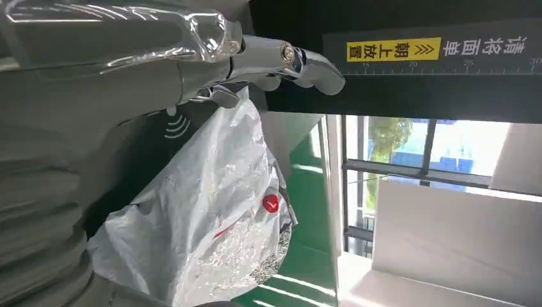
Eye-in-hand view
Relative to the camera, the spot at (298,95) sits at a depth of 370 mm.
